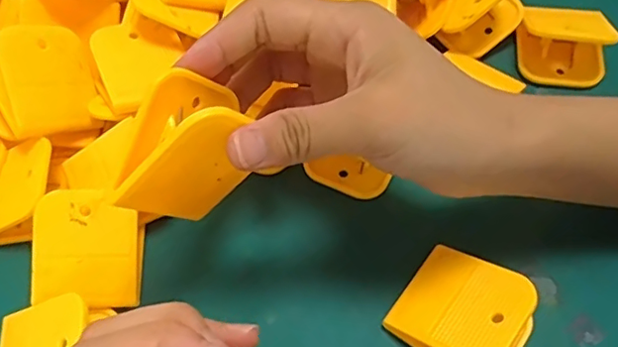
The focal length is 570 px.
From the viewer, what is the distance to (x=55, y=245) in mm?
263

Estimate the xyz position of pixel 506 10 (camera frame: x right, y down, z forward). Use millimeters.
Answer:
(115, -95, 334)

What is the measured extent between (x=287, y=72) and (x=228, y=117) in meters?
0.062

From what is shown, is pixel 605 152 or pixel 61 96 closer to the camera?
pixel 605 152

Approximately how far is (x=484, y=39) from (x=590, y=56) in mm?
59

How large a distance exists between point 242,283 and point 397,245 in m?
0.077

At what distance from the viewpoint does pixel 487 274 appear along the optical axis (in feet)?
0.816

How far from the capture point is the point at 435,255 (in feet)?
0.884

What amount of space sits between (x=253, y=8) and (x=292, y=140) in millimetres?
53

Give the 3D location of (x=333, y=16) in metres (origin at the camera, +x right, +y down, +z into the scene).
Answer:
(0.009, -0.056, 0.206)

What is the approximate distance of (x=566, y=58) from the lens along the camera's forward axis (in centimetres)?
32.7

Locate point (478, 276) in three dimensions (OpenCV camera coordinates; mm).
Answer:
(75, 45, 250)

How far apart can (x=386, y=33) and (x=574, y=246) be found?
0.148 meters

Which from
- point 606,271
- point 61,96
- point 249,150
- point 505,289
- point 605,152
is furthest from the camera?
point 61,96

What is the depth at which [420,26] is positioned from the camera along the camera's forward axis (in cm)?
32.8

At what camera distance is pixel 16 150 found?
29.3 centimetres

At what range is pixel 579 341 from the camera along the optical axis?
9.95 inches

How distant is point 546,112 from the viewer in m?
0.214

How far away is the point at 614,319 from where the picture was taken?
0.258 metres

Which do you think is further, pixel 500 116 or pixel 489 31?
pixel 489 31

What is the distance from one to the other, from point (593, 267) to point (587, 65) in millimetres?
122

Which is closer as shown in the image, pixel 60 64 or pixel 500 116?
pixel 500 116

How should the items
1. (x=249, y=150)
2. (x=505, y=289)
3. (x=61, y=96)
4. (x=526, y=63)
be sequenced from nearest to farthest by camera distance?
1. (x=249, y=150)
2. (x=505, y=289)
3. (x=61, y=96)
4. (x=526, y=63)
